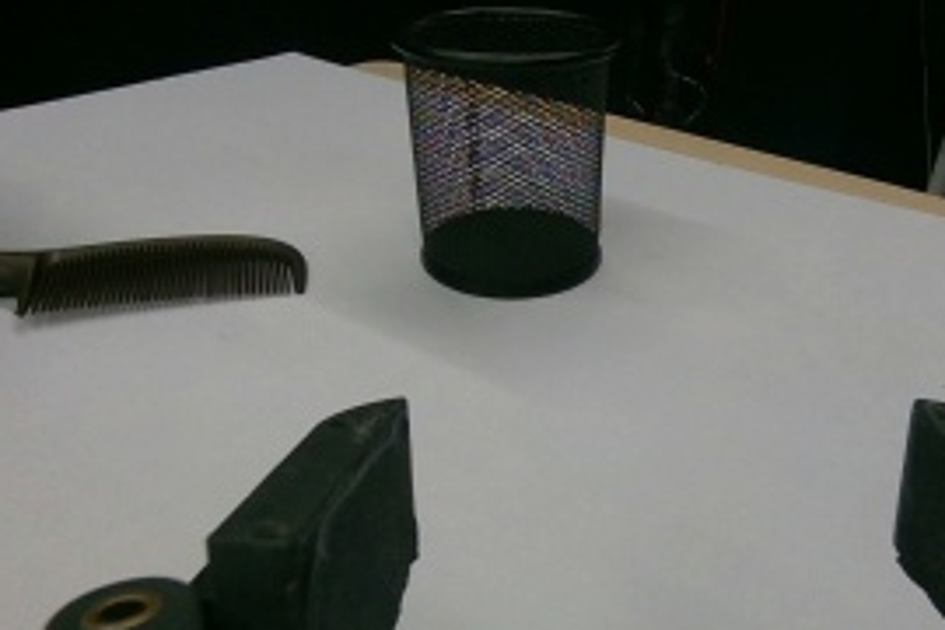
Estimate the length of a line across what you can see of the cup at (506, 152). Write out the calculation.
Actual size ~ 7.4 cm
Edges: (414, 152), (600, 152)
Size in pixels = 600 - 414 = 186 px
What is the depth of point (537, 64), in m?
0.267
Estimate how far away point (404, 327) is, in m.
0.304
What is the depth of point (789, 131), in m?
1.856
